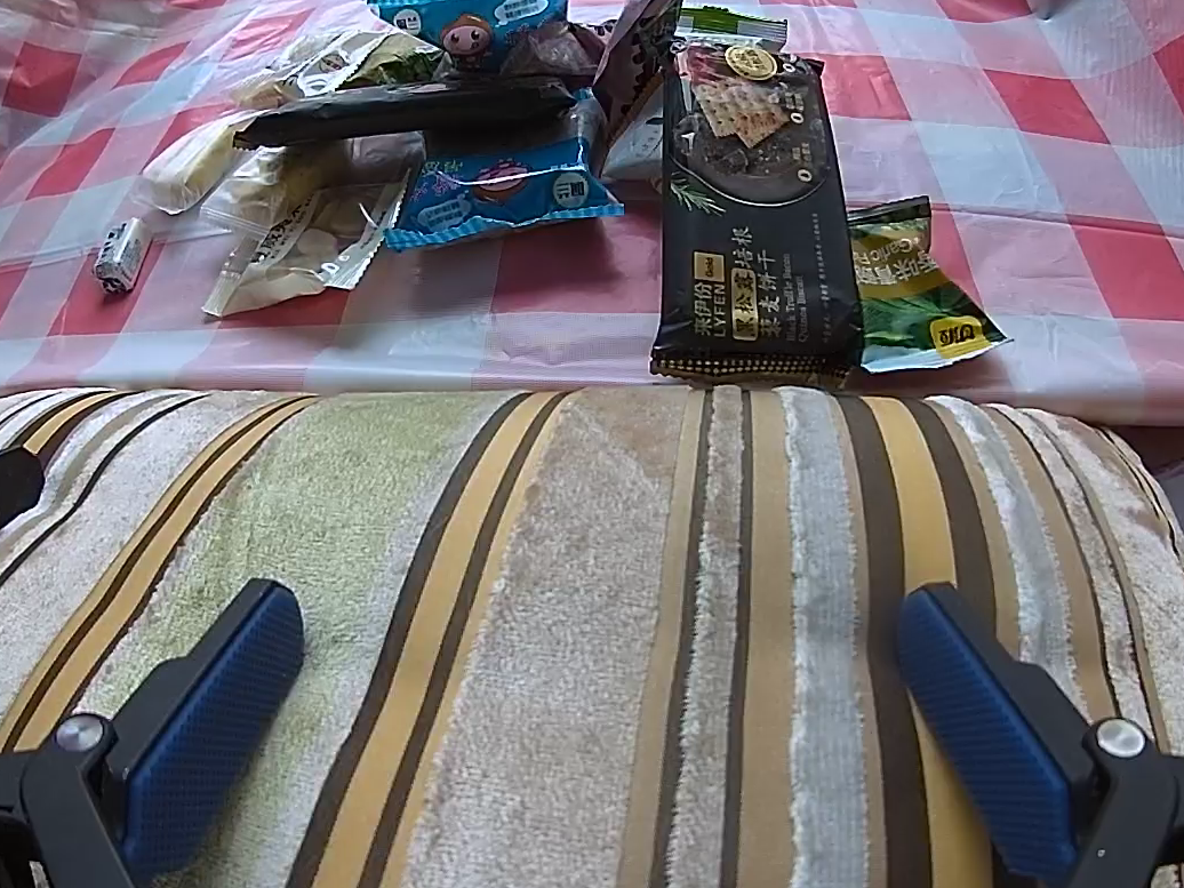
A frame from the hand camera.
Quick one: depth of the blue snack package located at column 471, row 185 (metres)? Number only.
0.230
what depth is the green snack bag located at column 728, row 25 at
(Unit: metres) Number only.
0.274
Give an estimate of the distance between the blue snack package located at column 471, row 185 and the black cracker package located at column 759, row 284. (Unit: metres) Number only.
0.103
